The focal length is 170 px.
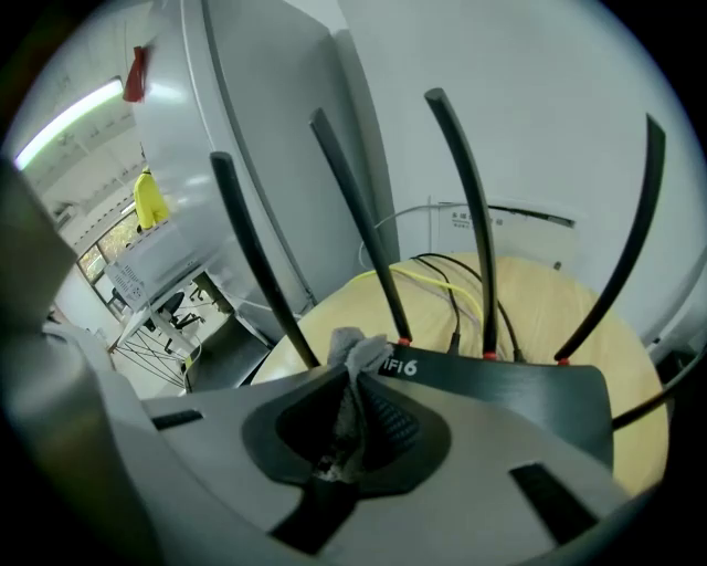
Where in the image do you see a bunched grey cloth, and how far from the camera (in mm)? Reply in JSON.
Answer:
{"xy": [356, 353], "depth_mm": 114}

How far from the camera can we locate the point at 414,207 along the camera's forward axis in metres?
0.373

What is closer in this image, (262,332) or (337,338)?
(337,338)

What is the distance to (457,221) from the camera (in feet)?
1.055

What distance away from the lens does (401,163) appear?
32.4 centimetres

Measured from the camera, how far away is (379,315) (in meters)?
0.238

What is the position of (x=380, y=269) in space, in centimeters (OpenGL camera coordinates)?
(1.9, 0.8, -11.6)

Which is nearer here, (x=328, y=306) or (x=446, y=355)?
(x=446, y=355)

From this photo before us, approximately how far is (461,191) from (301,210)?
0.334 metres

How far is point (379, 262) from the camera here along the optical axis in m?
0.114

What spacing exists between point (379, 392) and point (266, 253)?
9.96 inches

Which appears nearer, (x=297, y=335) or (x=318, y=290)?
(x=297, y=335)

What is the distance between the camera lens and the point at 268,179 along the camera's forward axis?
0.238m

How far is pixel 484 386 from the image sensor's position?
96 mm

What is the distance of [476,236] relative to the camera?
8.0cm

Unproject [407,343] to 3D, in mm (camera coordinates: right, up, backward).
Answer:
(53, -62, -153)

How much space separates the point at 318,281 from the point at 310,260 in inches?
2.16

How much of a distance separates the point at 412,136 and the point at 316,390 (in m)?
0.430
